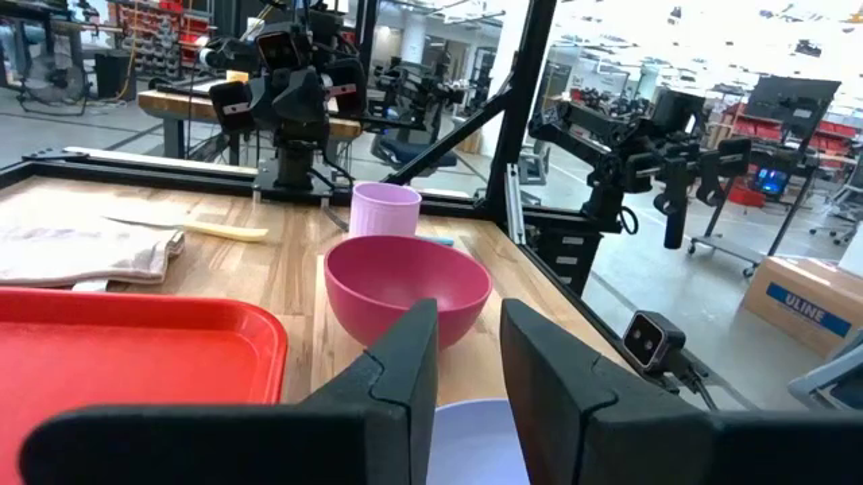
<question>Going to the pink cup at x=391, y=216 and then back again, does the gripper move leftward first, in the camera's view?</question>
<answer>Yes</answer>
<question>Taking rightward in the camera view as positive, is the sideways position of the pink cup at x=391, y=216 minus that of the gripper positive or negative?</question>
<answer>Negative</answer>
